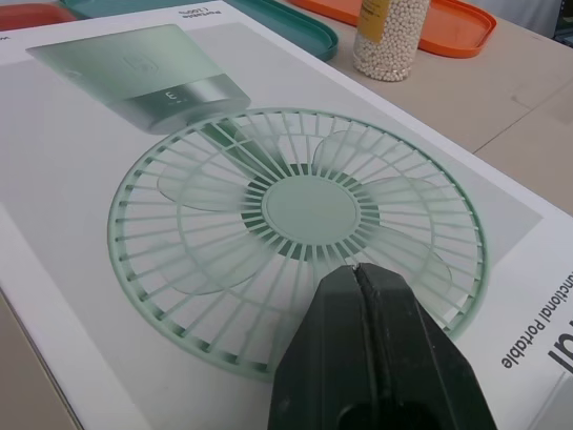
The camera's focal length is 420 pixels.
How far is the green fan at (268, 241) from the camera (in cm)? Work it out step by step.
Actual size ≈ 11.0 cm
Edges: (118, 276), (464, 196)
Size in pixels = √((464 - 118)² + (276 - 196)²) = 355 px
Depth = focal length × actual size / size in pixels = 420 × 11.0 / 355 = 13.0 cm
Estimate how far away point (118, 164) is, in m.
0.13
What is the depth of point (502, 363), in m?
0.10
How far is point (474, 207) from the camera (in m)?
0.14
